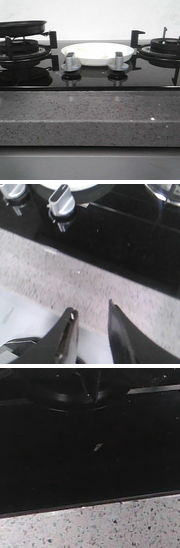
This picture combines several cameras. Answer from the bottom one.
Question: Is point (179, 402) more than 80 centimeters from where the picture was taken?
Answer: no

Question: Need depth of point (51, 481) from the camera. Measure in centimeters.
Answer: In this image, the depth of point (51, 481) is roughly 30.4 centimeters.

Question: Does point (87, 461) sit beyond the 10 centimeters mark from the camera?
Answer: yes

